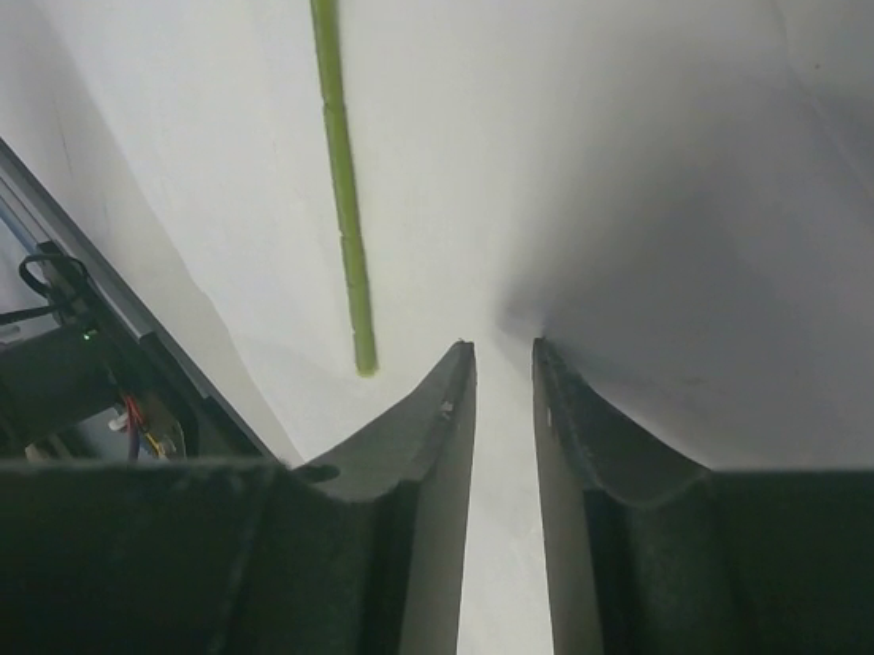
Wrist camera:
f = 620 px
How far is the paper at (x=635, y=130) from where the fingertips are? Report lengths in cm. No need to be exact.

around 6 centimetres

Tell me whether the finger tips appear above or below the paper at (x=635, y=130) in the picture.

below

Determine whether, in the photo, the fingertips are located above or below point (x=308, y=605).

above

